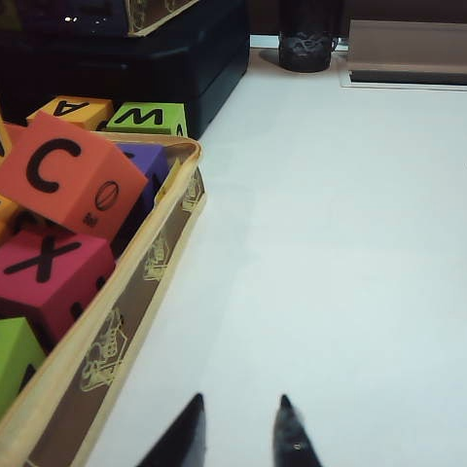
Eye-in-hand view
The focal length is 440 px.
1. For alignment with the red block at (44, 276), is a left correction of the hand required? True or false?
true
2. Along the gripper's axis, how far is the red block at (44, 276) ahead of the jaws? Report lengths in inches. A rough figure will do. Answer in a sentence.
Depth-wise, along the approach, the red block at (44, 276) lies in front of the fingers by 4 inches.
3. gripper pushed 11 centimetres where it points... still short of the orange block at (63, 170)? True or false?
true
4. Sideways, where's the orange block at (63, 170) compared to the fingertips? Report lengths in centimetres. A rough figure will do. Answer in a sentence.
Laterally, the orange block at (63, 170) lies away from the gripper tips by 11 centimetres to the left.
